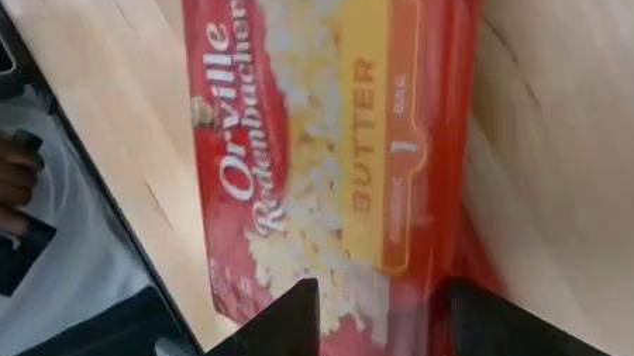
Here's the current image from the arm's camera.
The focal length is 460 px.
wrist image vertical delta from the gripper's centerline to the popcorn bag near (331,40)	2.2 inches up.
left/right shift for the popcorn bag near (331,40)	0.5 inches to the left.
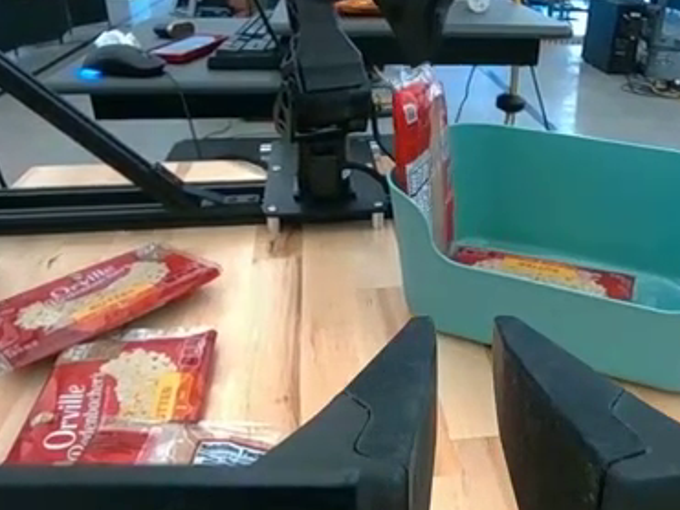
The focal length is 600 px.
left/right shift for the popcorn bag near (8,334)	11.7 inches to the left.
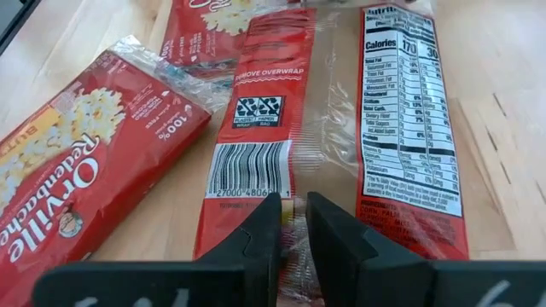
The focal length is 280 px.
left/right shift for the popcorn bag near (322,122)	0.5 inches to the right.
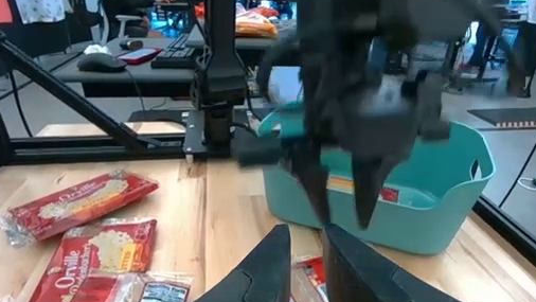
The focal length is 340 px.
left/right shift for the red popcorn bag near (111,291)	6.5 inches to the left.
